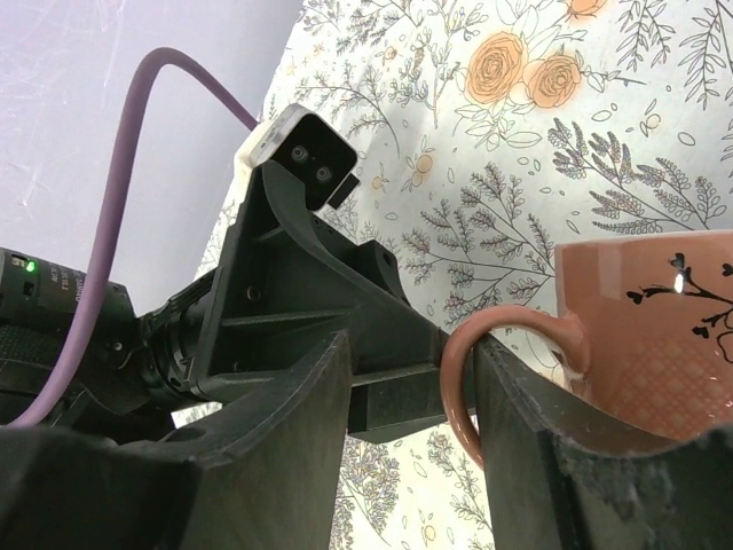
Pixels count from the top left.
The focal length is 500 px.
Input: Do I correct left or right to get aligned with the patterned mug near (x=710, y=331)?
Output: Easy: right.
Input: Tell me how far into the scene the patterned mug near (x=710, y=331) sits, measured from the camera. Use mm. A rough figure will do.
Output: About 124 mm from the camera.
